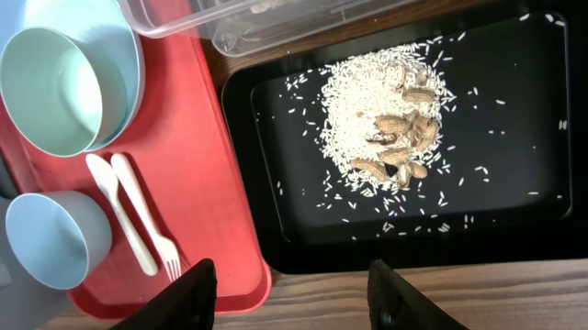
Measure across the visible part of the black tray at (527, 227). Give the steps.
Real size ≈ 19.6 cm
Opposite edges: (402, 27), (416, 266)
Size in pixels = √((416 - 402)² + (266 - 27)²) = 239 px
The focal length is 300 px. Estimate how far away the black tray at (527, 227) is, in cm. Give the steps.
Depth = focal length · real size / size in pixels = 300 · 19.6 / 239 = 24.6 cm
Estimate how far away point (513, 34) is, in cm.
21.9
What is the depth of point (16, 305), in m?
0.359
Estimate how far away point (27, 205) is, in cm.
34.2
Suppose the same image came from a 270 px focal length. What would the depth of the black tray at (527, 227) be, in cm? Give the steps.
Depth = focal length · real size / size in pixels = 270 · 19.6 / 239 = 22.1 cm
